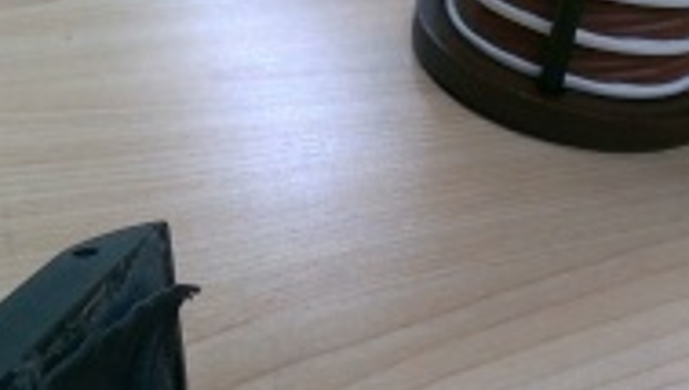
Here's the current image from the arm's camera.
depth of the spot at (537, 256): 7.3 inches
the spot at (585, 96) vs the spot at (30, 256) farther: the spot at (585, 96)
camera depth of the spot at (592, 300): 6.9 inches
depth at the spot at (672, 100): 8.7 inches
depth of the spot at (461, 45): 9.3 inches
range to the spot at (220, 282): 6.8 inches
